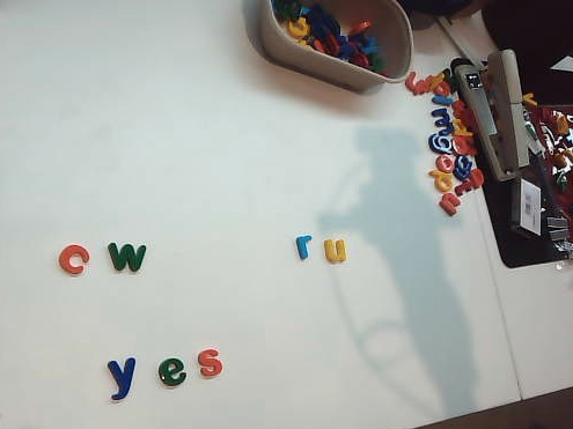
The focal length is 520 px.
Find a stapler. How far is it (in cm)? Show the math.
Pixel: (492, 89)
Edges: (485, 69), (508, 180)
Apparent span = sqrt((508 - 485)^2 + (180 - 69)^2) = 113 px
True span ≈ 14.6 cm
Distance = focal length * true span / apparent span = 520 * 14.6 / 113 = 67.2 cm
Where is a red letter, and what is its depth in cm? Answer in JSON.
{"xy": [206, 357], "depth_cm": 47.2}
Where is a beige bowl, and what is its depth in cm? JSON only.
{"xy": [391, 29], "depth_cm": 61.6}
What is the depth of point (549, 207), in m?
0.718
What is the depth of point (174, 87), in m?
0.516
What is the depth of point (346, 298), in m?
0.553
